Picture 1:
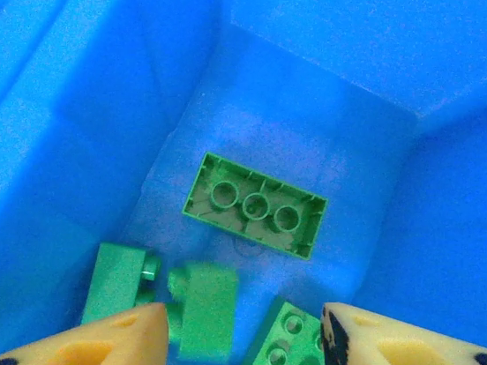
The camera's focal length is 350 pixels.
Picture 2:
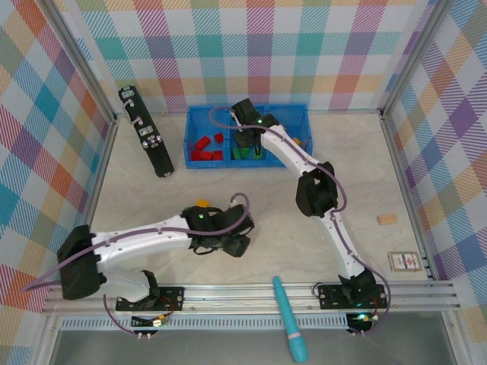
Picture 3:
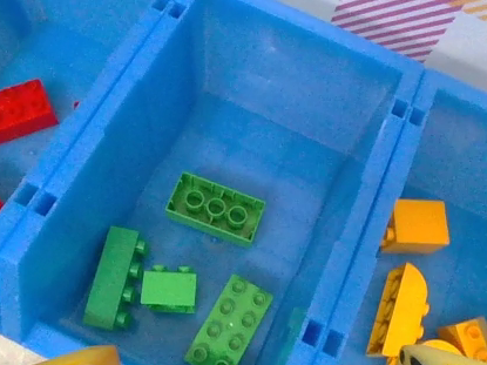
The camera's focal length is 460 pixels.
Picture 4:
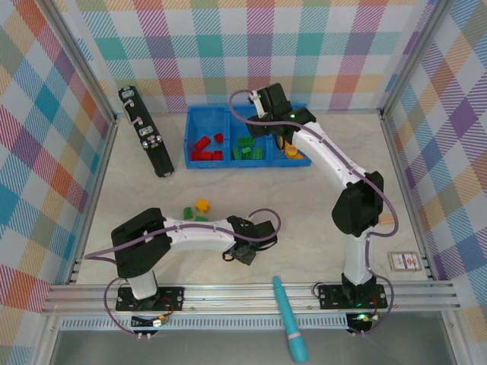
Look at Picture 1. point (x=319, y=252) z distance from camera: 19 centimeters
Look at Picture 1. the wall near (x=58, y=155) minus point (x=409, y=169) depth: -11 centimeters
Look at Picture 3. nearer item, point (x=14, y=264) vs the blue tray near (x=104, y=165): point (x=14, y=264)
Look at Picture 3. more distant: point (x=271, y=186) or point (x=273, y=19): point (x=271, y=186)
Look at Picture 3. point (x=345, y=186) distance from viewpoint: 29 centimeters
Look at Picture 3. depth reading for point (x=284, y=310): 29 centimeters
